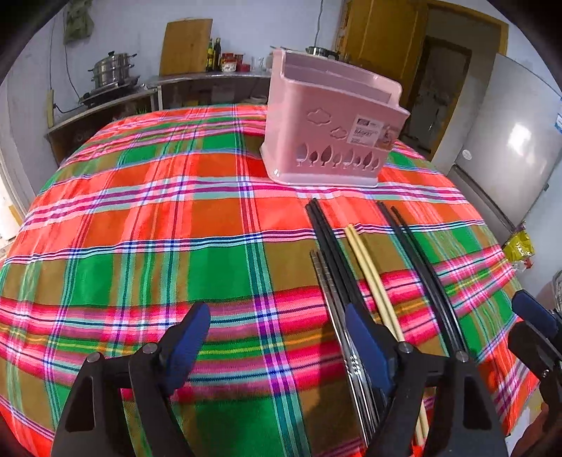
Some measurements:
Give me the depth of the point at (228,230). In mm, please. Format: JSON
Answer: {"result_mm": 170}
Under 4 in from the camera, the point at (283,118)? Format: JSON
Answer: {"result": false}
